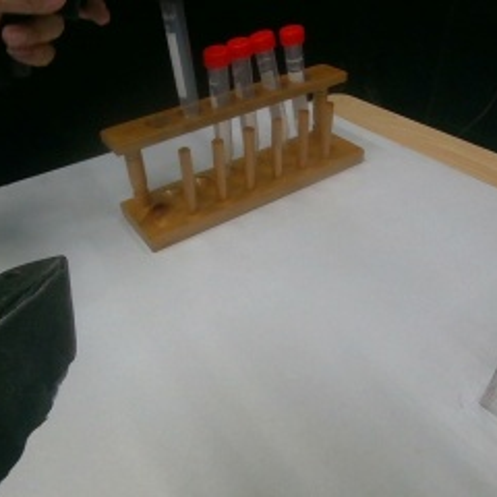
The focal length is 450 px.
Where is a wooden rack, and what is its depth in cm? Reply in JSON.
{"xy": [170, 212], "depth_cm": 39.0}
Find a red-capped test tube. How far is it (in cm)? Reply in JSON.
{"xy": [264, 38], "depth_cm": 37.8}
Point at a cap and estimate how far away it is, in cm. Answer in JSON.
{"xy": [290, 32], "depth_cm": 38.9}
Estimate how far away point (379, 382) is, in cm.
26.8
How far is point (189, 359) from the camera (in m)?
0.288
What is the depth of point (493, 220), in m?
0.381
